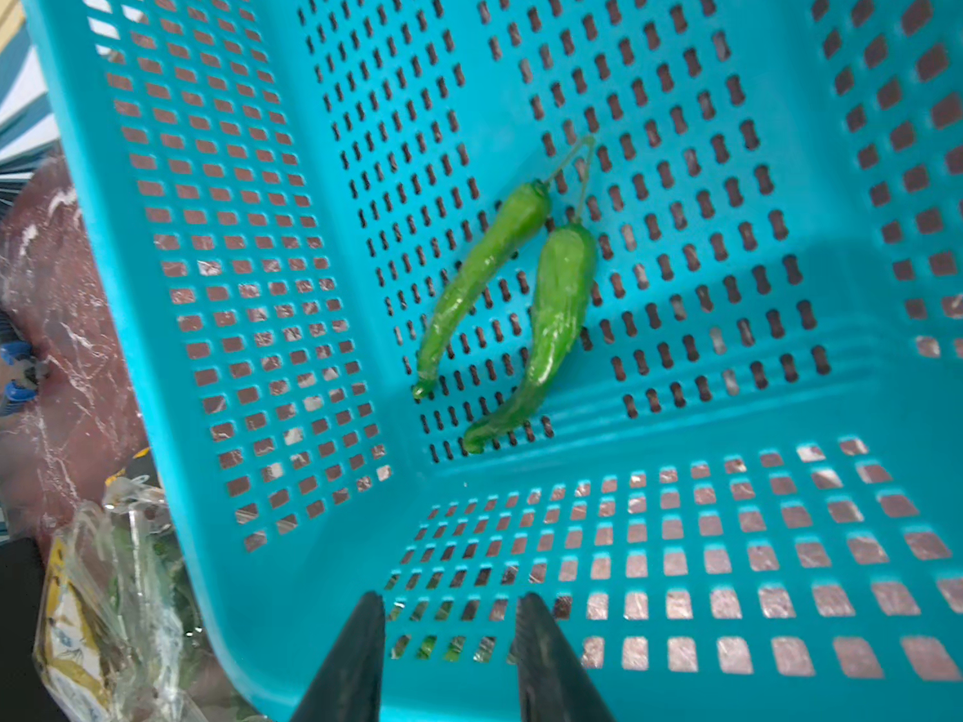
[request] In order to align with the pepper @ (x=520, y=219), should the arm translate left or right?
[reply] Right, I think.
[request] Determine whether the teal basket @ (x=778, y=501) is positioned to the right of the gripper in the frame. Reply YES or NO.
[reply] YES.
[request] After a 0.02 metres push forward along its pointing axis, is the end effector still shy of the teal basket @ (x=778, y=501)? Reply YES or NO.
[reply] YES.
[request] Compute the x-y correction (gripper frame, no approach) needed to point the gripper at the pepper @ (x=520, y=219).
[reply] The gripper should go 0.028 metres right and 0.059 metres up.
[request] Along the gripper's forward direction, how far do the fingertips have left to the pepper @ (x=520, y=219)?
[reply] The pepper @ (x=520, y=219): 0.119 metres.
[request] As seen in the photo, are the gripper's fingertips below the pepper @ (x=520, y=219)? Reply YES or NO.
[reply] YES.
